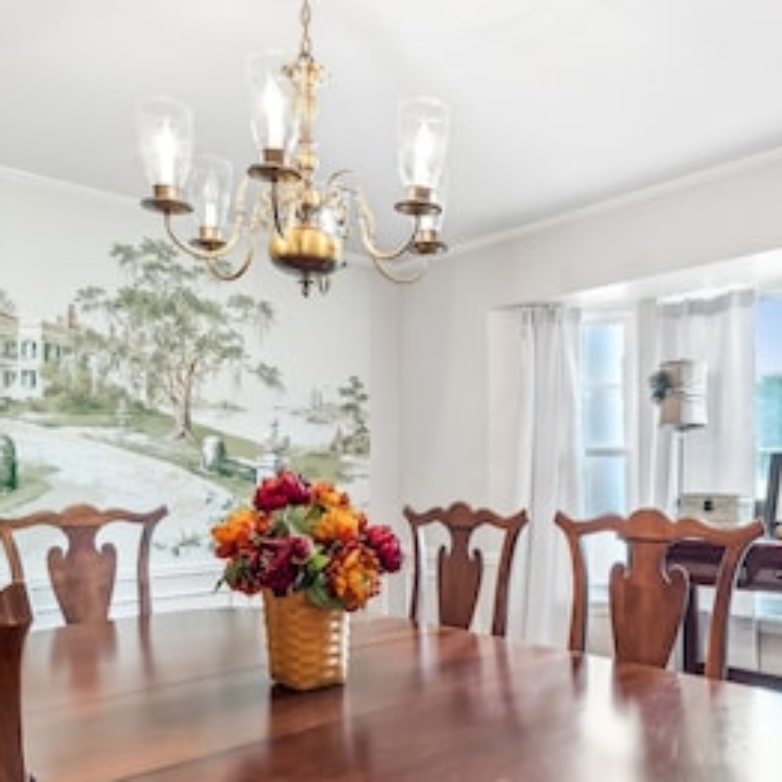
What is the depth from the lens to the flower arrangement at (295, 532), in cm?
164.5
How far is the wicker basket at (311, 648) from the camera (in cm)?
167.3
